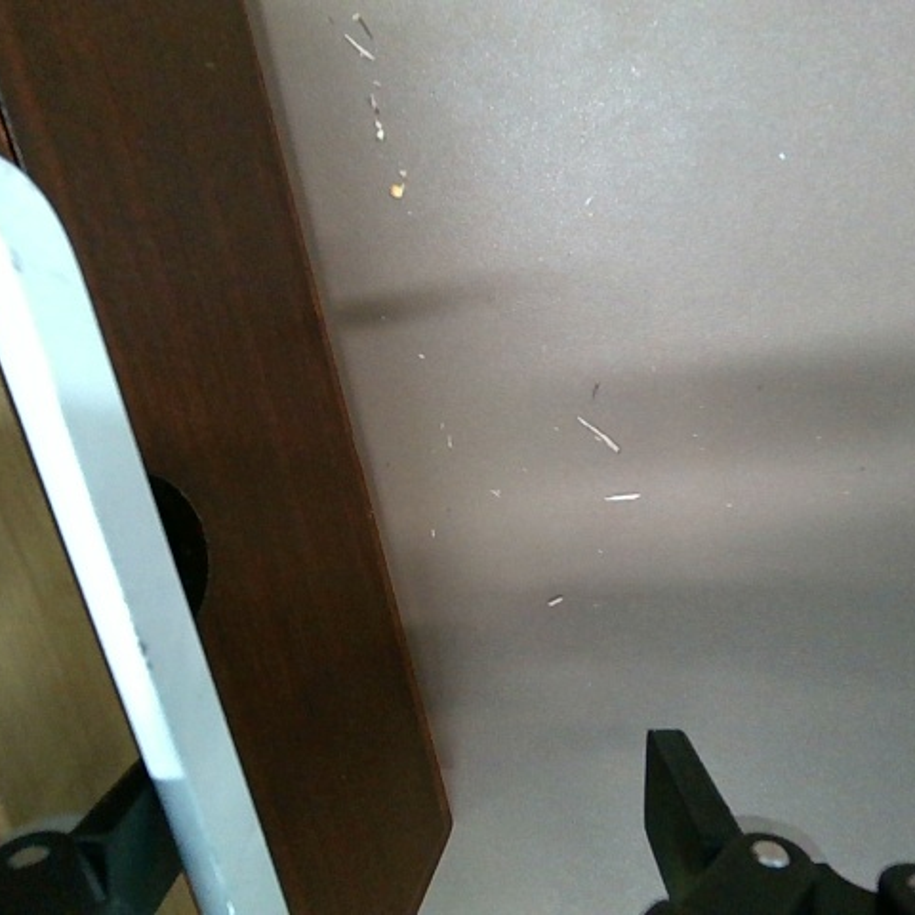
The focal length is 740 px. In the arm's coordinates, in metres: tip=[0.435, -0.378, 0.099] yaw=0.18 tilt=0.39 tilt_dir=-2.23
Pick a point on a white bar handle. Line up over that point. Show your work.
White bar handle: pixel (73, 477)
Going straight down, the gripper lands at: (535, 541)
Gap right in the picture: about -0.038 m
Gap up in the picture: about 0.076 m
Picture right, in the arm's axes = (cos(yaw), sin(yaw)) = (cos(0.18), sin(0.18)) = (0.984, 0.179)
Picture up, in the arm's axes = (-sin(yaw), cos(yaw)) = (-0.179, 0.984)
Move = gap right * picture right + gap up * picture up = -0.038 * (0.984, 0.179) + 0.076 * (-0.179, 0.984) = (-0.051, 0.068) m
New position = tip + move = (0.435, -0.378) + (-0.051, 0.068) = (0.384, -0.310) m
Distance to move = sqrt((-0.051)^2 + 0.068^2) = 0.085 m
Already lined up (within 0.02 m)? 0.085 >= 0.02, so no
